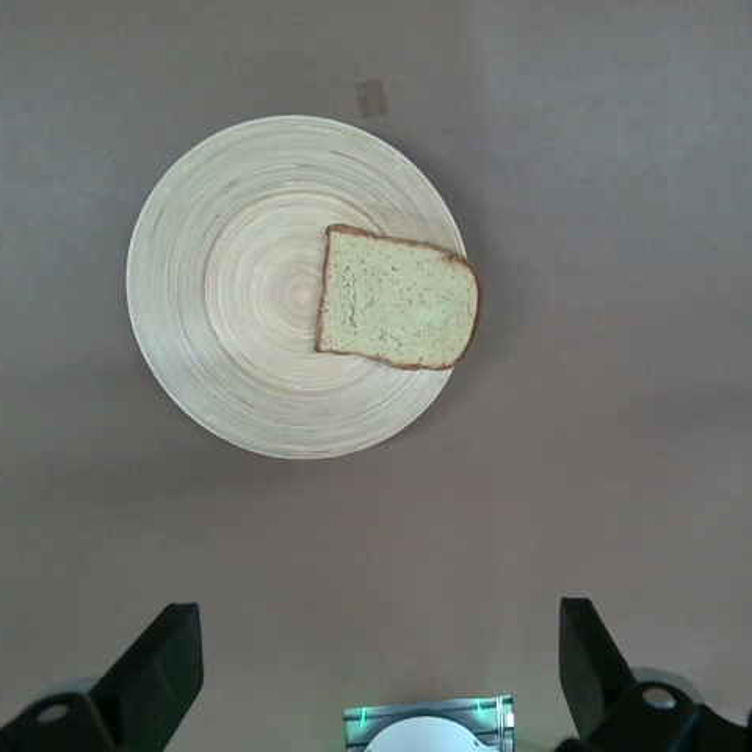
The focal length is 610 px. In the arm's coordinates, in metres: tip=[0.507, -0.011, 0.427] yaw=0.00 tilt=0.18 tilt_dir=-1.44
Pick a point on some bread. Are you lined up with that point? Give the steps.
Bread: at (401, 298)
Spot straight below the gripper: (398, 339)
Offset right in the image ≈ 0.003 m
Offset up in the image ≈ 0.036 m
Image right, in the arm's axes = (cos(yaw), sin(yaw)) = (cos(0.00), sin(0.00)) = (1.000, 0.000)
Image up, in the arm's axes = (-sin(yaw), cos(yaw)) = (0.000, 1.000)
Move = offset right × image right + offset up × image up = 0.003 × (1.000, 0.000) + 0.036 × (0.000, 1.000) = (0.003, 0.036) m
Target = tip + move = (0.507, -0.011) + (0.003, 0.036) = (0.510, 0.025) m
Distance to move = √(0.003² + 0.036²) = 0.036 m
Lined up (within 0.02 m)? 0.036 ≥ 0.02, so no
